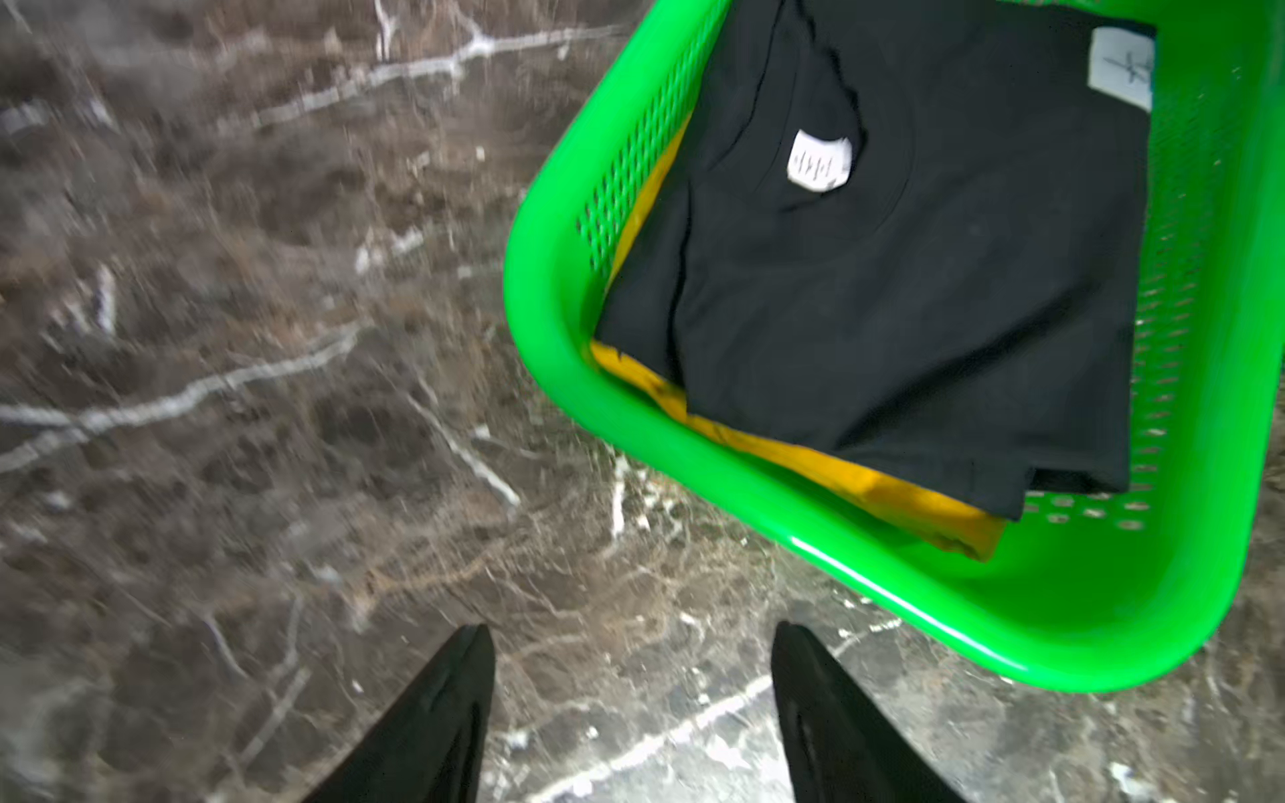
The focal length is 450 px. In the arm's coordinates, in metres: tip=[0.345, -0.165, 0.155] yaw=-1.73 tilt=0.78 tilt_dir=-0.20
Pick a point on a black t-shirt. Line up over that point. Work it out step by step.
Black t-shirt: at (905, 279)
Going straight down, the gripper lands at: (624, 587)
Gap right in the image: about 0.129 m
Gap up in the image: about 0.127 m
Image right, in the arm's axes = (cos(yaw), sin(yaw)) = (cos(-1.73), sin(-1.73)) = (-0.159, -0.987)
Image up, in the arm's axes = (-sin(yaw), cos(yaw)) = (0.987, -0.159)
Move = gap right * image right + gap up * image up = 0.129 * (-0.159, -0.987) + 0.127 * (0.987, -0.159) = (0.105, -0.148) m
New position = tip + move = (0.345, -0.165) + (0.105, -0.148) = (0.450, -0.313) m
Length of the move = sqrt(0.105^2 + (-0.148)^2) = 0.181 m
Lined up before the move (within 0.02 m)? 0.181 >= 0.02, so no
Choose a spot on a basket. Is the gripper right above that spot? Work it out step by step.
Basket: at (801, 537)
Going straight down, the gripper lands at: (624, 587)
Gap right in the image: about 0.056 m
Gap up in the image: about 0.020 m
Image right, in the arm's axes = (cos(yaw), sin(yaw)) = (cos(-1.73), sin(-1.73)) = (-0.159, -0.987)
Image up, in the arm's axes = (-sin(yaw), cos(yaw)) = (0.987, -0.159)
Move = gap right * image right + gap up * image up = 0.056 * (-0.159, -0.987) + 0.020 * (0.987, -0.159) = (0.011, -0.058) m
New position = tip + move = (0.345, -0.165) + (0.011, -0.058) = (0.356, -0.223) m
Length of the move = sqrt(0.011^2 + (-0.058)^2) = 0.059 m
Lined up (within 0.02 m)? 0.059 >= 0.02, so no
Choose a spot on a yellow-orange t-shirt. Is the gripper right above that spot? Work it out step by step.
Yellow-orange t-shirt: at (905, 493)
Going straight down, the gripper lands at: (624, 587)
Gap right in the image: about 0.123 m
Gap up in the image: about 0.038 m
Image right, in the arm's axes = (cos(yaw), sin(yaw)) = (cos(-1.73), sin(-1.73)) = (-0.159, -0.987)
Image up, in the arm's axes = (-sin(yaw), cos(yaw)) = (0.987, -0.159)
Move = gap right * image right + gap up * image up = 0.123 * (-0.159, -0.987) + 0.038 * (0.987, -0.159) = (0.018, -0.127) m
New position = tip + move = (0.345, -0.165) + (0.018, -0.127) = (0.363, -0.292) m
Length of the move = sqrt(0.018^2 + (-0.127)^2) = 0.128 m
Lined up (within 0.02 m)? 0.128 >= 0.02, so no
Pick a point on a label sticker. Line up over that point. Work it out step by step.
Label sticker: at (1122, 65)
Going straight down, the gripper lands at: (624, 587)
Gap right in the image: about 0.254 m
Gap up in the image: about 0.235 m
Image right, in the arm's axes = (cos(yaw), sin(yaw)) = (cos(-1.73), sin(-1.73)) = (-0.159, -0.987)
Image up, in the arm's axes = (-sin(yaw), cos(yaw)) = (0.987, -0.159)
Move = gap right * image right + gap up * image up = 0.254 * (-0.159, -0.987) + 0.235 * (0.987, -0.159) = (0.192, -0.288) m
New position = tip + move = (0.345, -0.165) + (0.192, -0.288) = (0.537, -0.453) m
Length of the move = sqrt(0.192^2 + (-0.288)^2) = 0.346 m
Lined up before the move (within 0.02 m)? 0.346 >= 0.02, so no
